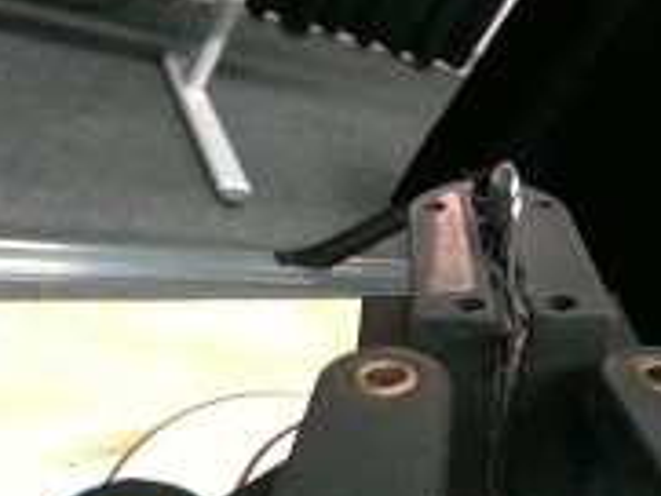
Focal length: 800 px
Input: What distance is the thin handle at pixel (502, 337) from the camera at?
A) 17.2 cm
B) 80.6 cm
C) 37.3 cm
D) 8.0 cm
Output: D
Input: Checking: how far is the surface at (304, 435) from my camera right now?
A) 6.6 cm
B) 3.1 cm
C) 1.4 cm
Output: A
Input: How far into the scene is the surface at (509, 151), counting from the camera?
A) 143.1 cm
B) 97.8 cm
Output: A
